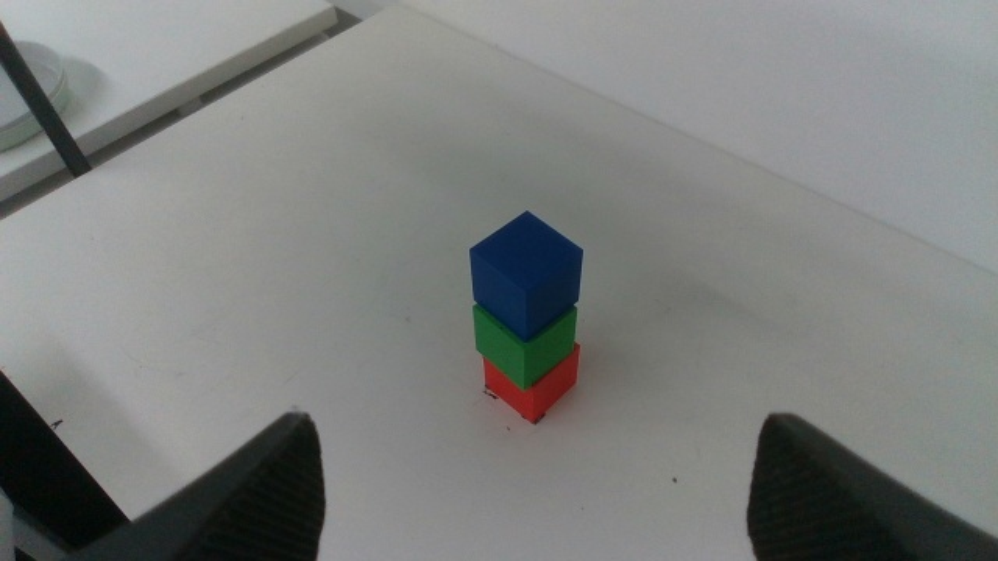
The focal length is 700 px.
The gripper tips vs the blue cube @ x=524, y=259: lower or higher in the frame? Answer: lower
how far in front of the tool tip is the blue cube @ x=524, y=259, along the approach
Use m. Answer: 0.274 m
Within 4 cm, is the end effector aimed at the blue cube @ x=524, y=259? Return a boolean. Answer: false
